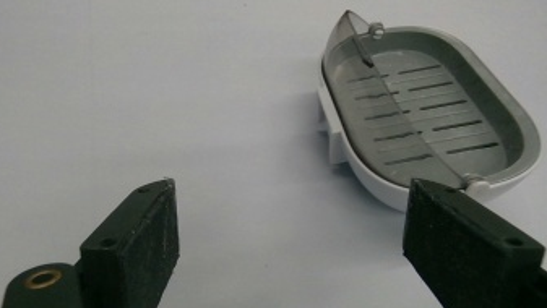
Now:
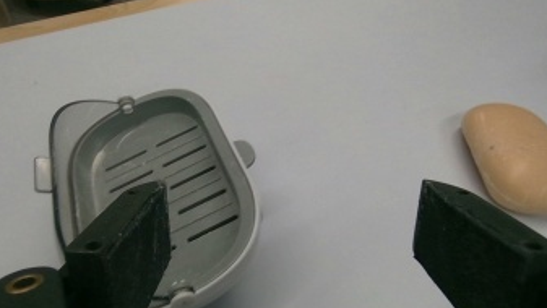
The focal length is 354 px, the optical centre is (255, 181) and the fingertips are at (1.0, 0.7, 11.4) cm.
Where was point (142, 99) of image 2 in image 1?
[392, 29]
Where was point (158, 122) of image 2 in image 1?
[398, 54]
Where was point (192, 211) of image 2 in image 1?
[448, 131]
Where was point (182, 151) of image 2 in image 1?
[428, 82]
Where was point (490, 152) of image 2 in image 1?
out of view
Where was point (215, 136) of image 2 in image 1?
[480, 72]
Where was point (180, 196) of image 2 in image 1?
[434, 117]
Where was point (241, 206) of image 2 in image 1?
[520, 137]
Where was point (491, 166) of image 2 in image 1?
out of view
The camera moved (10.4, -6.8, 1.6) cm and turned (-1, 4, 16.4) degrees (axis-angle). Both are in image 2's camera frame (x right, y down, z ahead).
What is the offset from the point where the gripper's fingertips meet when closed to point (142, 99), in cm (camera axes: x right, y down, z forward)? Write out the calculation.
In image 1: (392, 29)
Lens distortion: small
Corrected for the turn = (392, 29) rotated by (1, -4, -16.4) degrees = (317, -4)
Disparity in x = 317 - 142 = 175 px
Pixels from centre = 317 - 255 = 62 px
Depth = (focal length * move right - pixels from centre * move ahead) / disparity = (354 * 10.4 - 62 * 1.6) / 175 = (3681.6 - 99.2) / 175 = 3582.4 / 175 = 20.5 cm
Right of the camera = (x - centre x) * depth / focal length = (142 - 255) * 20.5 / 354 = -6.5 cm
Down from the camera = (y - centre y) * depth / focal length = (99 - 181) * 20.5 / 354 = -4.7 cm
Offset = (right, down, depth) - fingertips = (-6.5, -4.7, 20.5) - (1.0, 0.7, 11.4) = (-7.5, -5.4, 9.1) cm
Between the fingers? no
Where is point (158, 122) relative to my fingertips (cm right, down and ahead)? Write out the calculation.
In image 1: (398, 54)
Lens distortion: small
Corrected for the turn = (398, 54) rotated by (1, -4, -16.4) degrees = (330, 19)
Disparity in x = 330 - 158 = 172 px
Pixels from centre = 330 - 255 = 75 px
Depth = (focal length * move right - pixels from centre * move ahead) / disparity = (354 * 10.4 - 75 * 1.6) / 172 = (3681.6 - 120) / 172 = 3561.6 / 172 = 20.7 cm
Right of the camera = (x - centre x) * depth / focal length = (158 - 255) * 20.7 / 354 = -5.7 cm
Down from the camera = (y - centre y) * depth / focal length = (122 - 181) * 20.7 / 354 = -3.4 cm
Offset = (right, down, depth) - fingertips = (-5.7, -3.4, 20.7) - (1.0, 0.7, 11.4) = (-6.7, -4.1, 9.3) cm
Between the fingers? no
